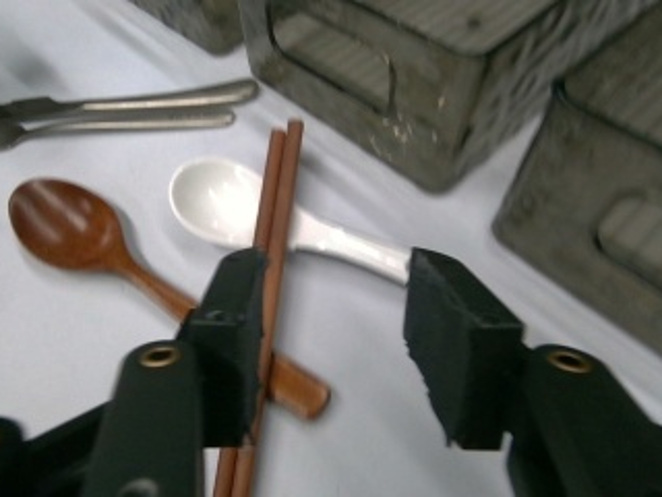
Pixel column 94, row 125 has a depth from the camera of 259 millimeters.
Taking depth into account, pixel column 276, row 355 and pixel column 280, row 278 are 31 millimeters apart.
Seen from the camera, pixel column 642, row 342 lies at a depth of 181 millimeters.
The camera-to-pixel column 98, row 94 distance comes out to 279 millimeters.
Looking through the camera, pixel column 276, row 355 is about 174 millimeters away.
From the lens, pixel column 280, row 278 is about 185 millimeters away.
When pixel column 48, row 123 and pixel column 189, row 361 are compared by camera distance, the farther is pixel column 48, row 123.
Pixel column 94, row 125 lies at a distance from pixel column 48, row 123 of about 35 millimeters.
